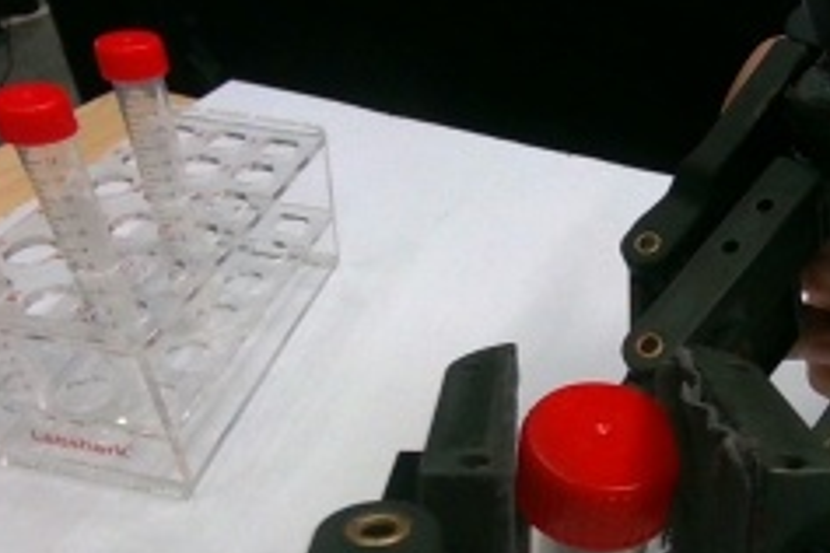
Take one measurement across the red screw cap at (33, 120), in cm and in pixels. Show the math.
True span ≈ 1.8 cm
Opposite edges: (26, 85), (38, 144)
Apparent span = √((38 − 26)² + (144 − 85)²) = 60 px
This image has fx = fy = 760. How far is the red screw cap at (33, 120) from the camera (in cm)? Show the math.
Depth = focal length × true span ÷ apparent span = 760 × 1.8 ÷ 60 = 22.8 cm
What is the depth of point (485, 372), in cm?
9.8
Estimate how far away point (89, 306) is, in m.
0.243
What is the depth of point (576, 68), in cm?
97.5
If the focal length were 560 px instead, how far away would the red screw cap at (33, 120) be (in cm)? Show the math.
Depth = focal length × true span ÷ apparent span = 560 × 1.8 ÷ 60 = 16.8 cm
